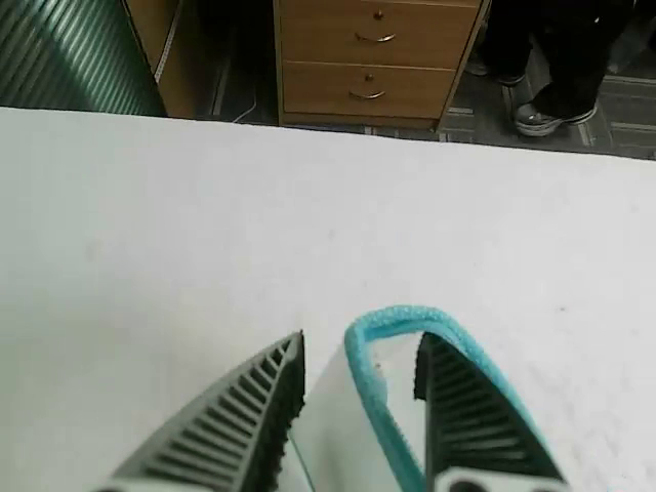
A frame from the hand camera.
(1) Next, the distance between point x=231, y=360 and point x=600, y=365. Use inches. Round it. Return JSON.
Solution: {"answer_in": 12}
(2) How far away from the viewer does point x=346, y=64 sit? Use inches. Round it. Return JSON.
Solution: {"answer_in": 57}
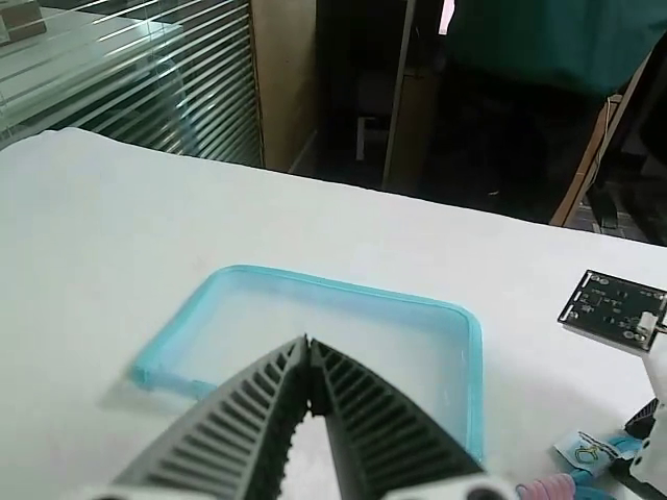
(3) Next, the distance between point x=162, y=310 and point x=386, y=57. Use inches. Round it. Return JSON.
Solution: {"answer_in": 66}
(4) How far away from the viewer does point x=608, y=190 sit? Use inches. Round it. Return JSON.
Solution: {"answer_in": 81}
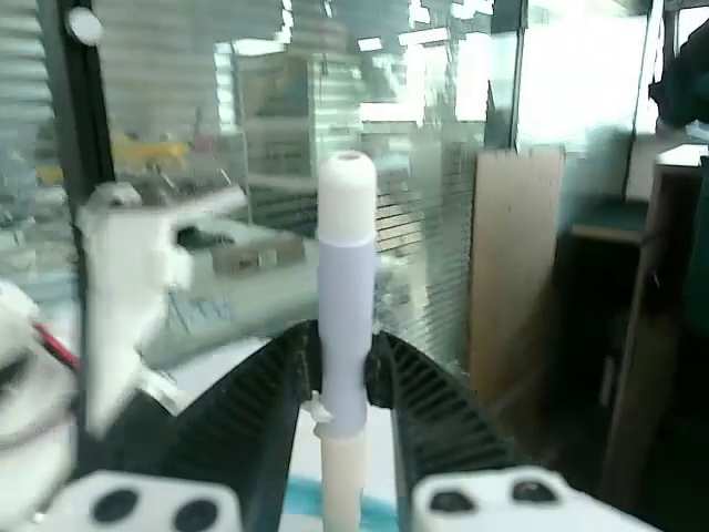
(5) Next, the distance between point x=296, y=160 and point x=664, y=23. Use inches. Round it. Return JSON.
Solution: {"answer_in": 69}
(6) How far away from the viewer does point x=319, y=54 sit? Use inches. Round it. Return JSON.
Solution: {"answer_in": 33}
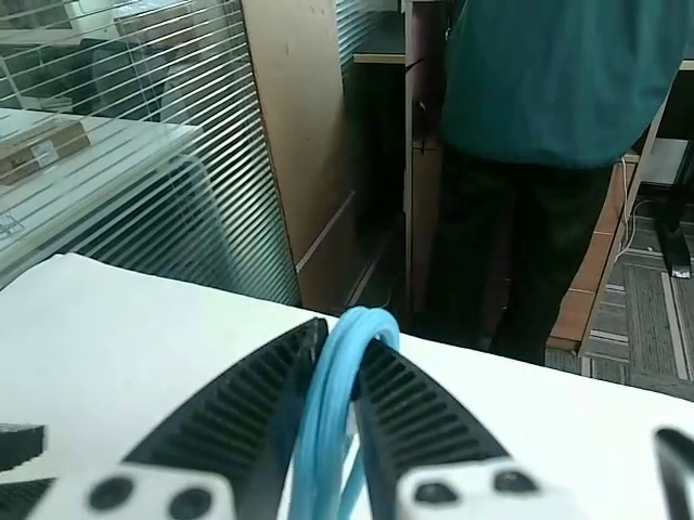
(7) Next, the distance between point x=512, y=237 and point x=513, y=499. Use inches. Round it. Return JSON.
Solution: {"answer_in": 49}
(8) How far away from the viewer does point x=140, y=70 sit? Use inches. Round it. Return JSON.
Solution: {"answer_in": 36}
